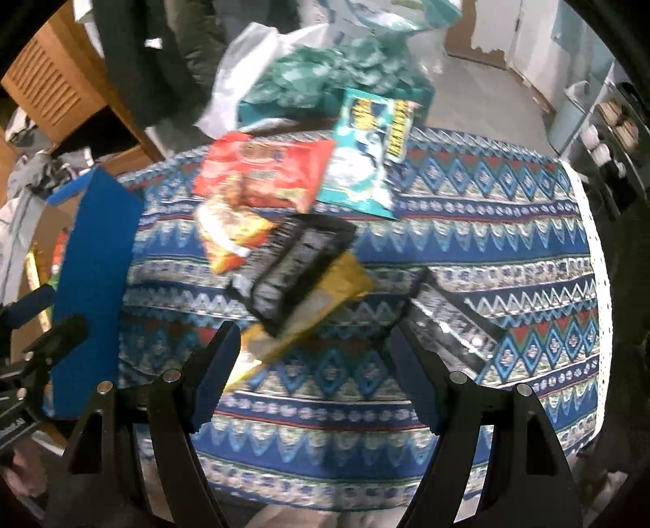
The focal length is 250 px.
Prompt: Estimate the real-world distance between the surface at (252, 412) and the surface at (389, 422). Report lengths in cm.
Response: It's about 12.5 centimetres.

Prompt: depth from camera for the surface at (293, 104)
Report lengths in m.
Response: Its depth is about 0.305 metres.

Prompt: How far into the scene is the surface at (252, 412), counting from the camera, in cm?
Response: 19.8 centimetres, roughly.

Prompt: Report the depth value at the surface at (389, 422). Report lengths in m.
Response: Around 0.181 metres.

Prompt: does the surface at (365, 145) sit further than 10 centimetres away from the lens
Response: Yes.

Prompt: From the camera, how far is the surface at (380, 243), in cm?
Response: Looks like 24.7 centimetres.

